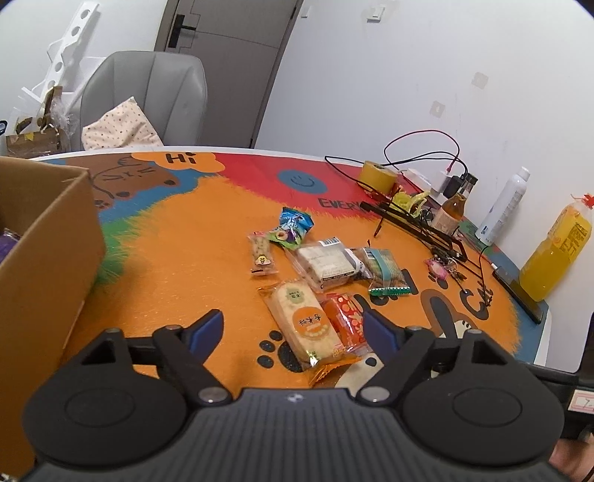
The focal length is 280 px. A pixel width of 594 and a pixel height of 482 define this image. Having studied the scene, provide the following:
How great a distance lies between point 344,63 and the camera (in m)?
1.172

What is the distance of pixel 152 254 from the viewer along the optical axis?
0.838 feet

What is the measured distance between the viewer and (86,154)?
0.362 metres

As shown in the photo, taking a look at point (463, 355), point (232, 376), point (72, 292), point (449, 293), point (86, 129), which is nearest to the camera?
point (463, 355)

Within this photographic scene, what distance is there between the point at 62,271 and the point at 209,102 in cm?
194.2

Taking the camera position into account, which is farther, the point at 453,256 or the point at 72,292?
the point at 453,256

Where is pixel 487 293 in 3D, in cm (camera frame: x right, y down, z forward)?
(35.8, 8.4, 41.8)

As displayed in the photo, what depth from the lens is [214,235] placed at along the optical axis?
309mm

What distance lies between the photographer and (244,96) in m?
1.789

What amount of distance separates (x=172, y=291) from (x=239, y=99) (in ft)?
6.390

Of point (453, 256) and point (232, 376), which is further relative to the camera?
point (453, 256)

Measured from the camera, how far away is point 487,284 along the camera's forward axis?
1.452ft

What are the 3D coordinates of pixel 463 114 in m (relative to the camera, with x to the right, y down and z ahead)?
(0.568, -0.451, 0.724)

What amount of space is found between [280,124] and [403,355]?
1.870 m

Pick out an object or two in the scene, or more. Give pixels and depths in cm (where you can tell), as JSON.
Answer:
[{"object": "corrugated brown cardboard box", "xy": [43, 266]}, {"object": "glossy red-orange pouch", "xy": [343, 320], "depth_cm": 24.0}, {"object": "cream rice-cracker pack", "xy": [304, 324], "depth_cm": 22.0}, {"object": "fuzzy orange cartoon-print table", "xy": [178, 260], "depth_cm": 26.3}, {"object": "yellow juice bottle", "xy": [556, 256]}]

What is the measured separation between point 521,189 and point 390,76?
0.741m

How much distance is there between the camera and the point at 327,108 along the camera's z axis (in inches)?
52.04

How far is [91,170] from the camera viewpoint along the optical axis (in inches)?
13.03
